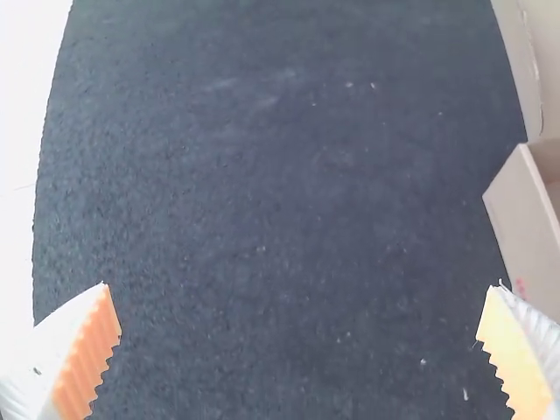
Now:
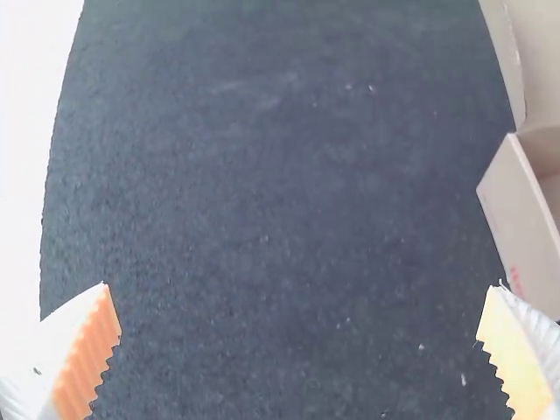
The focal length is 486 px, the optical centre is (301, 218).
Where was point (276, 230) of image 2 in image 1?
[274, 239]
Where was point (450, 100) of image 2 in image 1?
[455, 99]
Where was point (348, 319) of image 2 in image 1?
[349, 333]
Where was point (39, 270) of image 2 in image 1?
[32, 280]
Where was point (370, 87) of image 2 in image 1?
[372, 86]
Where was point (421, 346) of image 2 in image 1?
[423, 361]
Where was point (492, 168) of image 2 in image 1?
[499, 177]
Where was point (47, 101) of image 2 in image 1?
[36, 100]
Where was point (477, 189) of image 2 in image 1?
[483, 196]
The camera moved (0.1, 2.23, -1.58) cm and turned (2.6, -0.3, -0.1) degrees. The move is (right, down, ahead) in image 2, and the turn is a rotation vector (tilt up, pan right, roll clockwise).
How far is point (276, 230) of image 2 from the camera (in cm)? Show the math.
In image 1: (274, 239)
Lens distortion: small
Without the rotation = (274, 239) rotated by (-2.6, 0.3, 0.1) degrees = (276, 261)
Parallax in y = 261 - 230 = 31 px
Pixels from centre = 261 - 218 = 43 px
Depth = (focal length * move down - pixels from centre * move ahead) / parallax = (486 * 2.23 - 43 * (-1.58)) / 31 = (1083.78 - (-67.94)) / 31 = 1151.72 / 31 = 37.2 cm
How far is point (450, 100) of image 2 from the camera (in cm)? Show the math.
In image 1: (455, 99)
Lens distortion: too large to triangulate
Estimated depth ~ 40.6 cm
